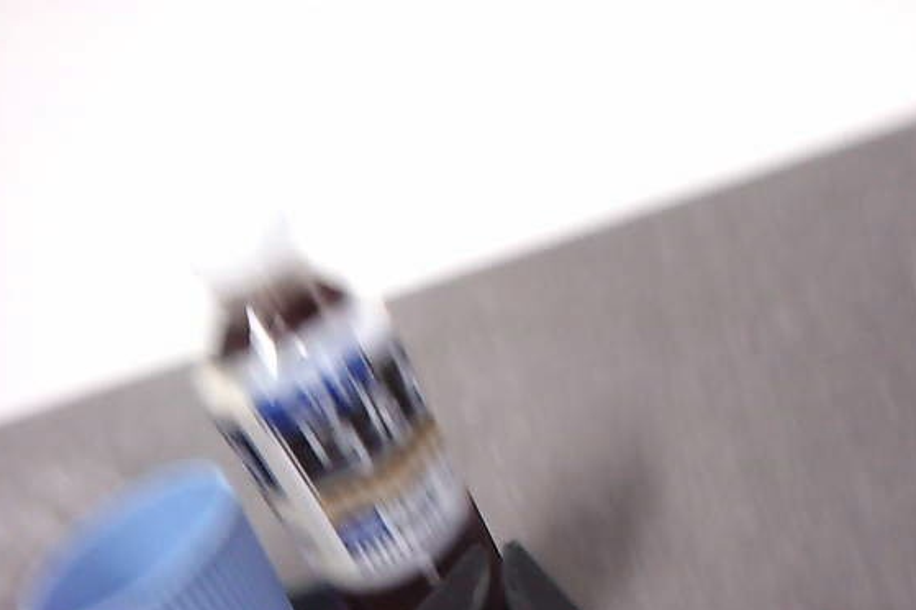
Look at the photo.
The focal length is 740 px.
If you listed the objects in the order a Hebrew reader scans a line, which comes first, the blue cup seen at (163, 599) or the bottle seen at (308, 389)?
The bottle
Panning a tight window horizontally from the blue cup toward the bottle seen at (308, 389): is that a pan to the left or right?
Right
